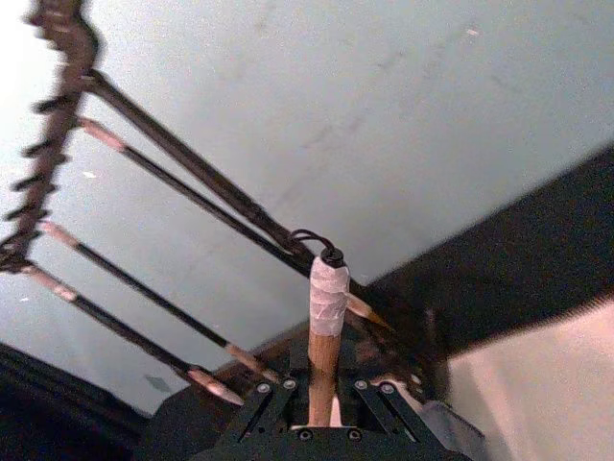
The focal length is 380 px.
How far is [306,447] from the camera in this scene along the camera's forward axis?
0.317 feet

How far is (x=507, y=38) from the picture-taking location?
11.68 inches

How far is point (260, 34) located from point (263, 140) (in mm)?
105

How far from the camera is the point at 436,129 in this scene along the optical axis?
0.35 meters

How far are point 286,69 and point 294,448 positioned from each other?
326 mm

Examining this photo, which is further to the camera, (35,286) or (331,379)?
(35,286)

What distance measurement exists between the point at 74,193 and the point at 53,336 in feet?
1.60

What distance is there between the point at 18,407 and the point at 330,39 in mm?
1081

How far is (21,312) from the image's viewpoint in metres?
0.79

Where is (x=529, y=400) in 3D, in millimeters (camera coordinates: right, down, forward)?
(145, 110, 242)

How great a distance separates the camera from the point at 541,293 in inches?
11.31

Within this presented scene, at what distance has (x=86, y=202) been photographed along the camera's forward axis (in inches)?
20.73

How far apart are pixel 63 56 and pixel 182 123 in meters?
0.20

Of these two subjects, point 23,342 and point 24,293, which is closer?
point 24,293

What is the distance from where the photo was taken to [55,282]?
1.177 ft

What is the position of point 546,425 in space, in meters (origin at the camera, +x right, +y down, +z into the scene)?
(0.146, 0.118, 0.226)

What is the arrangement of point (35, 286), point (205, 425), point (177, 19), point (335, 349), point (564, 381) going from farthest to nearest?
point (35, 286), point (205, 425), point (177, 19), point (564, 381), point (335, 349)

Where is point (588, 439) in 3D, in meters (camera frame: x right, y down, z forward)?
(0.156, 0.115, 0.207)

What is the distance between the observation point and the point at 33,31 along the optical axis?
14.98 inches

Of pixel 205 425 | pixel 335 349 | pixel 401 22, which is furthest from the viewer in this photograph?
pixel 205 425

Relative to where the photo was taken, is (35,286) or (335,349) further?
(35,286)

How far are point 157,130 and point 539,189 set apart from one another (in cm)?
34.0

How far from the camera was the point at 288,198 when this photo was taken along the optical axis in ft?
1.46
